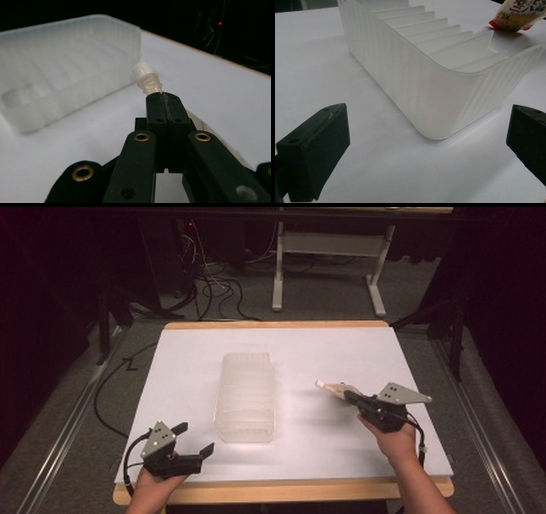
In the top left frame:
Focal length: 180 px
Give me the depth of the spot at pixel 184,41.
(A) 231 cm (B) 152 cm
(B) 152 cm

Is the spot at pixel 186,173 nearer the camera than the spot at pixel 52,96, or is it the reverse?
(A) the spot at pixel 52,96 (B) the spot at pixel 186,173
(B) the spot at pixel 186,173

What's the range from the camera to the spot at pixel 22,119?
(A) 23 cm (B) 45 cm
(A) 23 cm

